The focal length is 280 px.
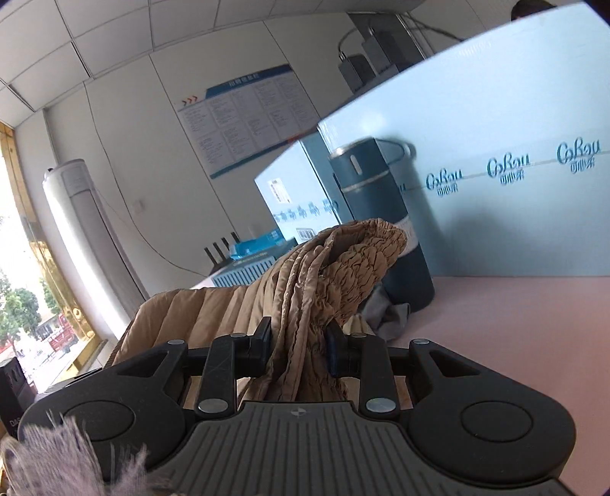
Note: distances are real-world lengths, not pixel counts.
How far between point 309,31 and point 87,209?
107.24 inches

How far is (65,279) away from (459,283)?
2.478 metres

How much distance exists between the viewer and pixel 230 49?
6.872 ft

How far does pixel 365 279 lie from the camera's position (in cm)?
15.1

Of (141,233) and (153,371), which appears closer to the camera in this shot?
(153,371)

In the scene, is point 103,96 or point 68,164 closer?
point 68,164

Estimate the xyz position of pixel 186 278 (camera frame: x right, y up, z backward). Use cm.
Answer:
(-85.5, -18.2, -210.8)

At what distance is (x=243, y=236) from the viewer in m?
2.272

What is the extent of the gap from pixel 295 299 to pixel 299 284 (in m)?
0.010

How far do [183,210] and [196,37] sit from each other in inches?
65.97

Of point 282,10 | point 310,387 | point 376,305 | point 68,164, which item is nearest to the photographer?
point 310,387

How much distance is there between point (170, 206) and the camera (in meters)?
2.050

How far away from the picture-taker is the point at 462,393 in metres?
0.055

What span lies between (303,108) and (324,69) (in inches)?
22.48

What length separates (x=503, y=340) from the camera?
21.5 centimetres

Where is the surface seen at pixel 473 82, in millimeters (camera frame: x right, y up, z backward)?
(178, 174, -206)

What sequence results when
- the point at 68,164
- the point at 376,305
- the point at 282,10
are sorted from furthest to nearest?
1. the point at 282,10
2. the point at 68,164
3. the point at 376,305

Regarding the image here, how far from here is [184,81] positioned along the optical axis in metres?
1.985

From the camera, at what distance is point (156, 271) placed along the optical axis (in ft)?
6.602

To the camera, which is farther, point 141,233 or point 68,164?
point 141,233

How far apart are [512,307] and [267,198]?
776 millimetres

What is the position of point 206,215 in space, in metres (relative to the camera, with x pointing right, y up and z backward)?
(-0.708, 0.314, -2.157)

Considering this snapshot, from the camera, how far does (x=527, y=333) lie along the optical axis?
202 mm
